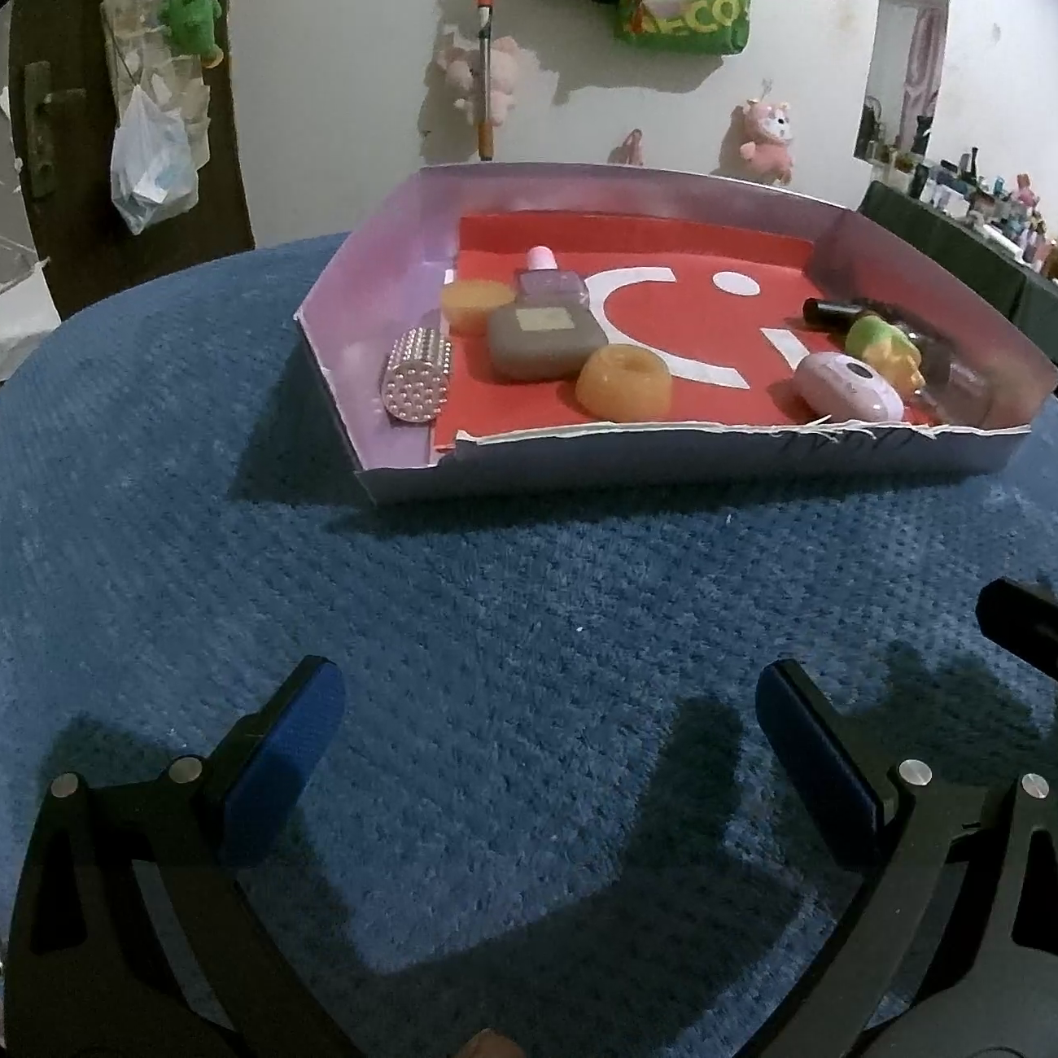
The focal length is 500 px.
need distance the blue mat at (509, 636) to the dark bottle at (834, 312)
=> 26.4 cm
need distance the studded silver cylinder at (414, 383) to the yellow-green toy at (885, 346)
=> 21.4 cm
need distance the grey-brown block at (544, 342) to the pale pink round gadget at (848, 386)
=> 12.8 cm
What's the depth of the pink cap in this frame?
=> 25.9 cm
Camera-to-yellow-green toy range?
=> 19.2 cm
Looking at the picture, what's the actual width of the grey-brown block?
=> 4.8 cm
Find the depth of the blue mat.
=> 13.0 cm
